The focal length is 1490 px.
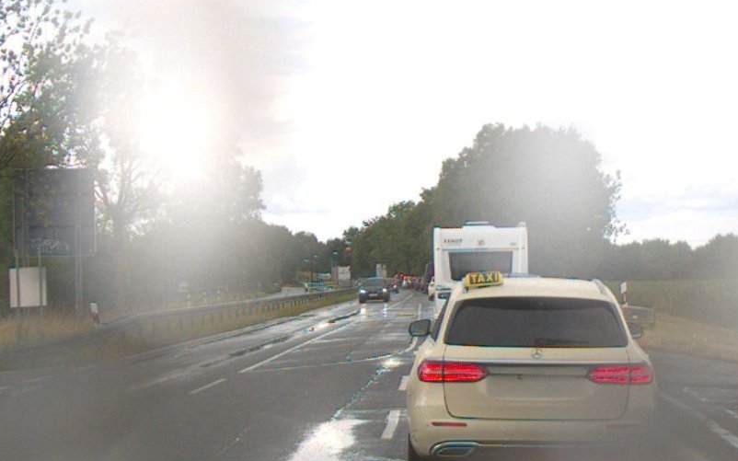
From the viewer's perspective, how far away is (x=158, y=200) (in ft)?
201

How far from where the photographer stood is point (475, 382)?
1001 centimetres

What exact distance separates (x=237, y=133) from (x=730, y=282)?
71.2 feet

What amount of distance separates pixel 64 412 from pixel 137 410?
0.88 meters

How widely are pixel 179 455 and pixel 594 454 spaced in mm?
4646

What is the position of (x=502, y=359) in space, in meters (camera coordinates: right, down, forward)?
(0.90, 0.83, 9.99)

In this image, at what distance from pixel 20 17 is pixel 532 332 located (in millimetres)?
37978

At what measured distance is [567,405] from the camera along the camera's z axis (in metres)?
9.93

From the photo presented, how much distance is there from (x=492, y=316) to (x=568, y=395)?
74cm

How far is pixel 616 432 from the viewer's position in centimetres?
981

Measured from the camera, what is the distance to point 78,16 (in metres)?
46.3

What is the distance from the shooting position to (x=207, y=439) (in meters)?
14.4

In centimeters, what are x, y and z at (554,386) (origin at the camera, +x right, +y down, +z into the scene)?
(125, 100, 998)

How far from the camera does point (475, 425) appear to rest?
32.8ft

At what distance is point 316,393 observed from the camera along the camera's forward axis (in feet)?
64.4

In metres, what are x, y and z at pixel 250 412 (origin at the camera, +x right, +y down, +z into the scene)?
(-1.36, 2.01, 17.27)

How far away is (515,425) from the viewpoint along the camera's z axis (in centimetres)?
994

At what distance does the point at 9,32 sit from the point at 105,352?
16.2 metres

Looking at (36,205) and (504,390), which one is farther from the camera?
(36,205)

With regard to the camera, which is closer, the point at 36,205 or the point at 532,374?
the point at 532,374
